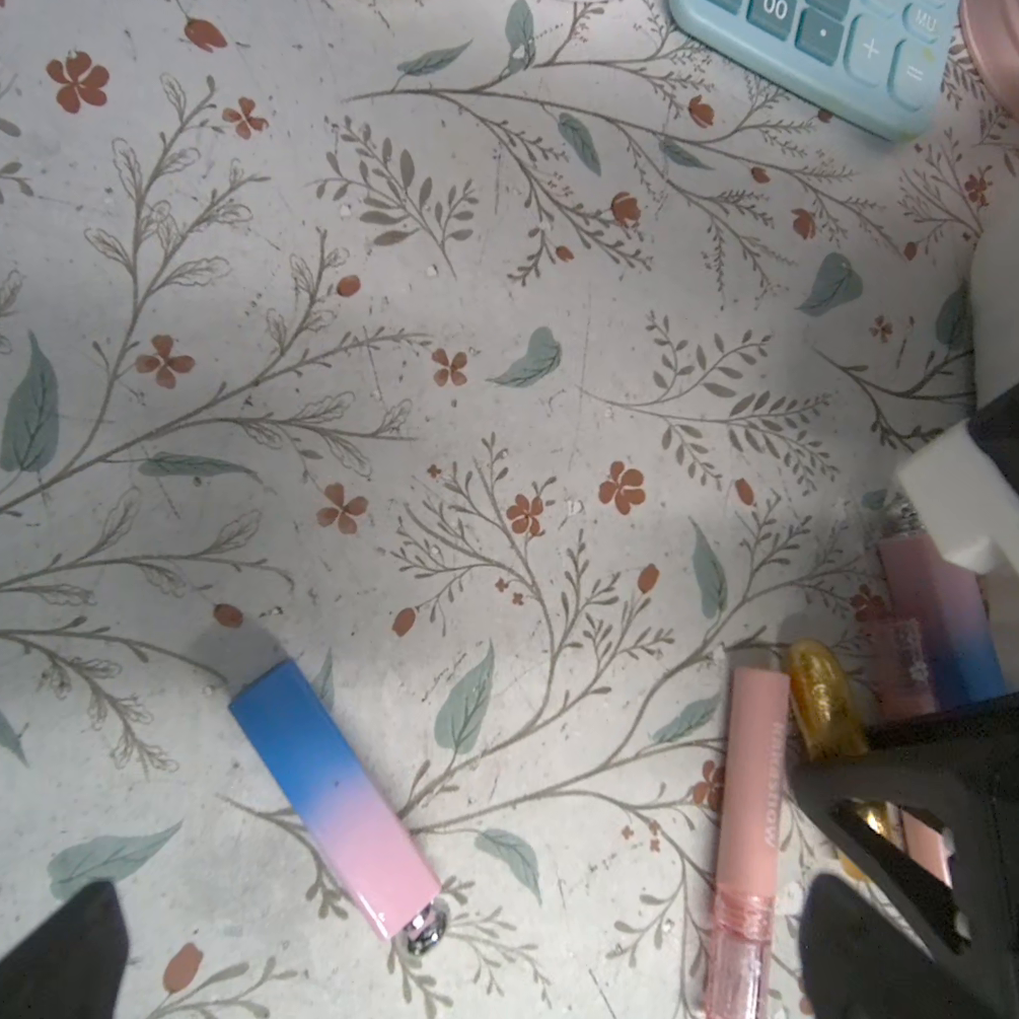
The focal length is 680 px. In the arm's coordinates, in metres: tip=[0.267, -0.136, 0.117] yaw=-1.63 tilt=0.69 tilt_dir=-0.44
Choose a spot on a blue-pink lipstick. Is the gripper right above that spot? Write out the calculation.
Blue-pink lipstick: pixel (333, 797)
Where the gripper would land: (363, 794)
Offset right in the image ≈ -0.008 m
Offset up in the image ≈ 0.001 m
Image right, in the arm's axes = (cos(yaw), sin(yaw)) = (cos(-1.63), sin(-1.63)) = (-0.059, -0.998)
Image up, in the arm's axes = (-sin(yaw), cos(yaw)) = (0.998, -0.059)
Move = offset right · image right + offset up · image up = -0.008 · (-0.059, -0.998) + 0.001 · (0.998, -0.059) = (0.001, 0.008) m
Target = tip + move = (0.267, -0.136) + (0.001, 0.008) = (0.268, -0.128) m
Distance to move = √(0.001² + 0.008²) = 0.008 m
Lined up (within 0.02 m)? 0.008 < 0.02, so yes
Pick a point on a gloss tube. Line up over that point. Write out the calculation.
Gloss tube: pixel (748, 856)
Where the gripper would land: (363, 794)
Offset right in the image ≈ 0.120 m
Offset up in the image ≈ -0.025 m
Image right, in the arm's axes = (cos(yaw), sin(yaw)) = (cos(-1.63), sin(-1.63)) = (-0.059, -0.998)
Image up, in the arm's axes = (-sin(yaw), cos(yaw)) = (0.998, -0.059)
Move = offset right · image right + offset up · image up = 0.120 · (-0.059, -0.998) + (-0.025) · (0.998, -0.059) = (-0.032, -0.118) m
Target = tip + move = (0.267, -0.136) + (-0.032, -0.118) = (0.235, -0.254) m
Distance to move = √((-0.032)² + (-0.118)²) = 0.122 m
Lined up before moving (within 0.02 m)? 0.122 ≥ 0.02, so no
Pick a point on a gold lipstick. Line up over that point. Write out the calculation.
Gold lipstick: pixel (817, 697)
Where the gripper would land: (363, 794)
Offset right in the image ≈ 0.146 m
Offset up in the image ≈ 0.019 m
Image right, in the arm's axes = (cos(yaw), sin(yaw)) = (cos(-1.63), sin(-1.63)) = (-0.059, -0.998)
Image up, in the arm's axes = (-sin(yaw), cos(yaw)) = (0.998, -0.059)
Move = offset right · image right + offset up · image up = 0.146 · (-0.059, -0.998) + 0.019 · (0.998, -0.059) = (0.010, -0.147) m
Target = tip + move = (0.267, -0.136) + (0.010, -0.147) = (0.277, -0.283) m
Distance to move = √(0.010² + (-0.147)²) = 0.147 m
Lined up before moving (within 0.02 m)? 0.147 ≥ 0.02, so no
